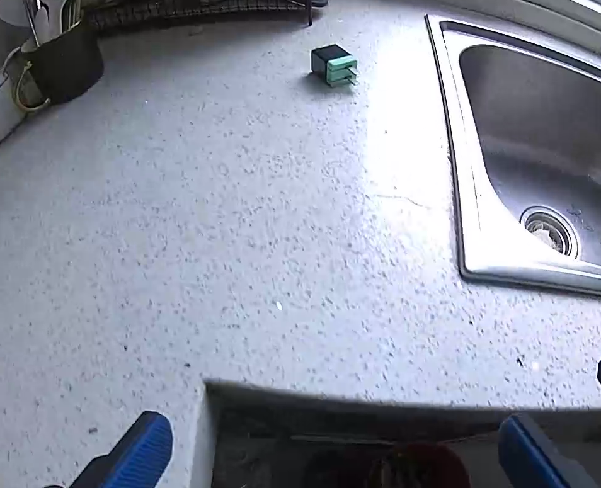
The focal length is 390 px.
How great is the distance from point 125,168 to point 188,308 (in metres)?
0.154

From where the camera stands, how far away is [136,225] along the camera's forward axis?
0.276 m

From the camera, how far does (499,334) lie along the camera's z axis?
8.60 inches

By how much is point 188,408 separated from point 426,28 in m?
0.506

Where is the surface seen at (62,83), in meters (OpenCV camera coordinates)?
(-0.279, -0.198, 0.361)

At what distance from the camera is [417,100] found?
345mm

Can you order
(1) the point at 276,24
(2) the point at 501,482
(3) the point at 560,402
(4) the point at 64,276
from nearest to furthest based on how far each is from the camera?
(3) the point at 560,402, (4) the point at 64,276, (1) the point at 276,24, (2) the point at 501,482

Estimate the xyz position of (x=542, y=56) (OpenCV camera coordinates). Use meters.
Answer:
(0.338, -0.290, 0.432)

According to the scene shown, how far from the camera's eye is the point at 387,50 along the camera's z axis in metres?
0.399

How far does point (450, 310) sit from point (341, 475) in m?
0.788

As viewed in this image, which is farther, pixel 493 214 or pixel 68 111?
pixel 68 111

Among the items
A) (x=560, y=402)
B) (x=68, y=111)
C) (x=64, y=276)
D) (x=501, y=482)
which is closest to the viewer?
(x=560, y=402)

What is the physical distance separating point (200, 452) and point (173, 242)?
14.4 centimetres

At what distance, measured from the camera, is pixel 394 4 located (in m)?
0.480

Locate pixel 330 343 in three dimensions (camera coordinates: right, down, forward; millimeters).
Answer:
(18, 59, 222)

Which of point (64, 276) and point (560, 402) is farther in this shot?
point (64, 276)

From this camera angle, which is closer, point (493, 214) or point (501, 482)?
point (493, 214)

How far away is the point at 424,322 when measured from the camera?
226mm

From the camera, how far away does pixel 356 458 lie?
0.838m

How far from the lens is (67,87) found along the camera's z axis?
36.8cm

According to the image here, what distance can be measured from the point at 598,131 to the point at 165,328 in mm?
682

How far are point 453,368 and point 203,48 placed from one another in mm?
429

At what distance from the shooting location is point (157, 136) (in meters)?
0.329
